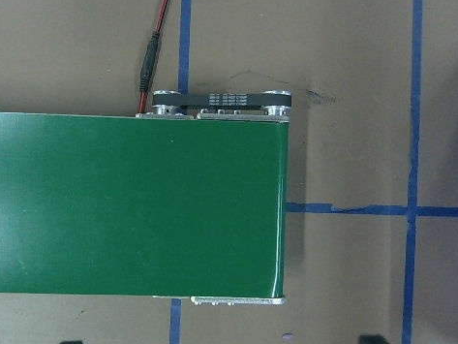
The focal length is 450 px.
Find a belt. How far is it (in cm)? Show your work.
Position in the image: (76, 203)
Edges: (81, 115), (81, 294)
Size in the image = 294 − 115 = 179 px
Actual size ≈ 14.9 cm
Depth = focal length × actual size ÷ size in the image = 450 × 14.9 ÷ 179 = 37.5 cm
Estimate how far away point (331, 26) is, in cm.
45.4
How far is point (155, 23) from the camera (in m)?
0.445
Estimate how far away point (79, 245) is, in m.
0.376
